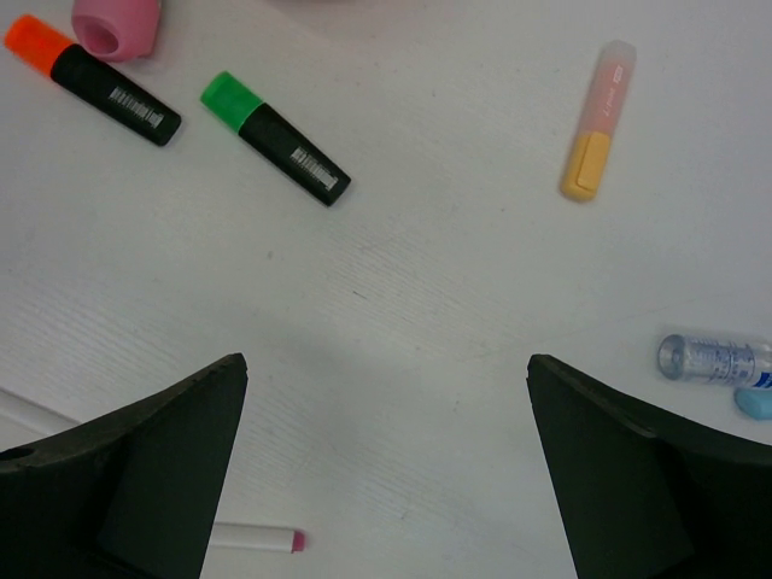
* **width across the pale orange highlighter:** 2.5 cm
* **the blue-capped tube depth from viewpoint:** 31.3 cm
